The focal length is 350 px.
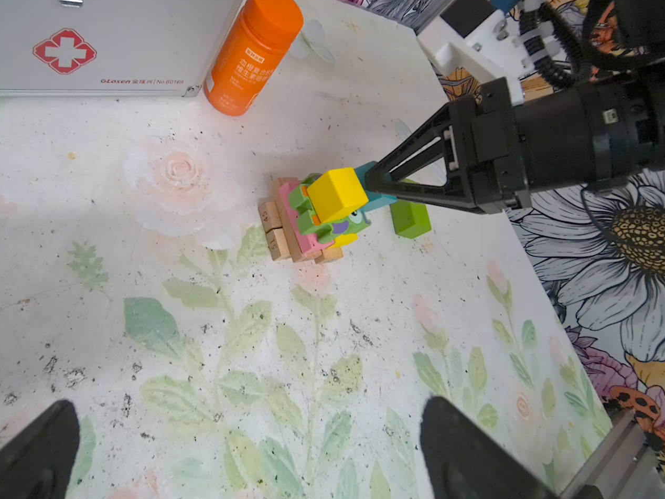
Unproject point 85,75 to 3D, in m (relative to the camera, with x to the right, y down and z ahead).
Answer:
(-0.192, -0.127, 0.233)

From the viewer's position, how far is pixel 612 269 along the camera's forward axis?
0.670m

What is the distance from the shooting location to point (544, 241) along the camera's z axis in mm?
724

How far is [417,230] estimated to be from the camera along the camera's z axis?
453mm

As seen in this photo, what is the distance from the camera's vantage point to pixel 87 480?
0.188 meters

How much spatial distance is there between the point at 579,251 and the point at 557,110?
1.742 feet

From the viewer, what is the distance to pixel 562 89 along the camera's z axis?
26.2 centimetres

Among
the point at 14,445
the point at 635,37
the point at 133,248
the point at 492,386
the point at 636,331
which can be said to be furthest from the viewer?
the point at 636,331

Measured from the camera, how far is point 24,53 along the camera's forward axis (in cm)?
19.0

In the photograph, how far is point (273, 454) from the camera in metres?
0.269

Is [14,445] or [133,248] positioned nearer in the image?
[14,445]

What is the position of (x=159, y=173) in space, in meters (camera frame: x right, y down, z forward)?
(-0.149, -0.061, 0.277)

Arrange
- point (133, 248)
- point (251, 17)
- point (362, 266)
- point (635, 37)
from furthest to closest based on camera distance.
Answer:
point (362, 266), point (251, 17), point (133, 248), point (635, 37)

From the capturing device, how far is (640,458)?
0.632 metres

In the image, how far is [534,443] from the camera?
1.602ft

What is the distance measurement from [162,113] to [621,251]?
0.698 meters

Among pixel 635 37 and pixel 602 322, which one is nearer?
pixel 635 37

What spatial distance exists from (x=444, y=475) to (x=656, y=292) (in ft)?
2.267

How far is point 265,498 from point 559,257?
641mm

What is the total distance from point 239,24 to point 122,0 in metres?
0.103

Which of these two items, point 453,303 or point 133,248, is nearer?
point 133,248

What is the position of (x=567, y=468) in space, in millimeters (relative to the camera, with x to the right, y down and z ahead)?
(264, 238, 513)

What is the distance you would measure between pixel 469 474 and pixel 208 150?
30.3 cm
